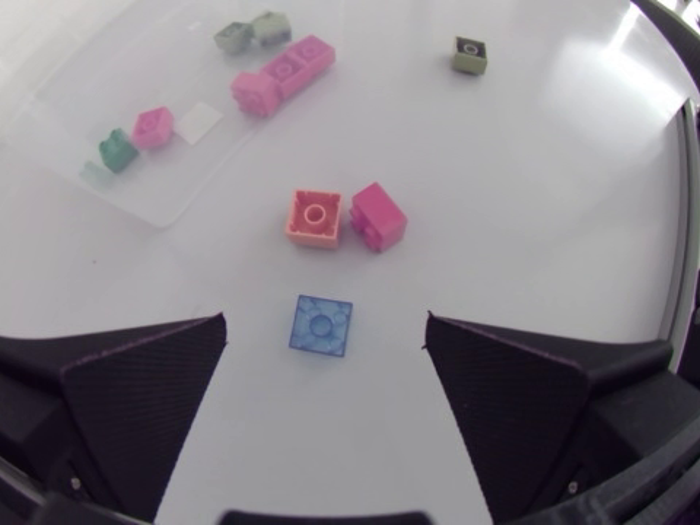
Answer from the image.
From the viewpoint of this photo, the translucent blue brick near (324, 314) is 187 millimetres away.
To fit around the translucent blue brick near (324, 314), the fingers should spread 31 millimetres.
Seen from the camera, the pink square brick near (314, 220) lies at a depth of 213 millimetres.
